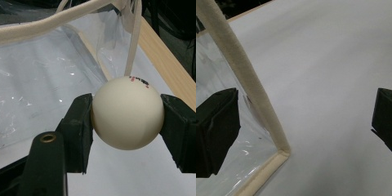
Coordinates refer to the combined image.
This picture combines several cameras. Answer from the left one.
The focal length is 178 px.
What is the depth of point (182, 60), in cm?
140.9
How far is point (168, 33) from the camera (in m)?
1.551
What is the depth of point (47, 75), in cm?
34.8
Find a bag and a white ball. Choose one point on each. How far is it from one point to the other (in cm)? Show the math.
Bag: at (16, 81), depth ≈ 32.7 cm
White ball: at (126, 113), depth ≈ 8.2 cm
Difference in the image plane ≈ 18.8 cm
Depth difference = 32.7 - 8.2 = 24.5 cm
Distance = √(difference in the image plane² + depth difference²) = √(18.8² + 24.5²) = 30.9 cm
